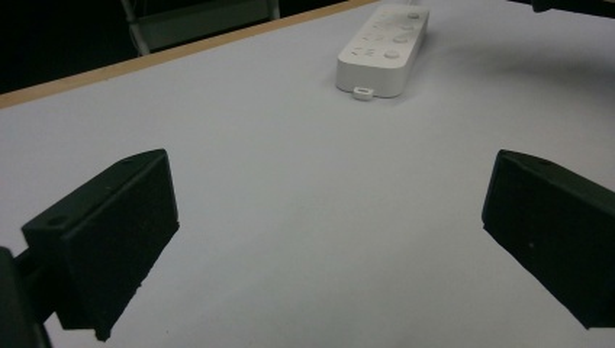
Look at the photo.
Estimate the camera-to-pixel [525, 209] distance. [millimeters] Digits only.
77
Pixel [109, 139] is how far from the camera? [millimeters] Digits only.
287
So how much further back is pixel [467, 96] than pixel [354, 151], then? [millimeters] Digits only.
53
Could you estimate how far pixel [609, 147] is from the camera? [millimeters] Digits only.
244
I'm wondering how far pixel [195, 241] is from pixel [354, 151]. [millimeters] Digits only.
138
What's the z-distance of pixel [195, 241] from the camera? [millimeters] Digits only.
199
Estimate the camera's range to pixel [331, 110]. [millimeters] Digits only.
304
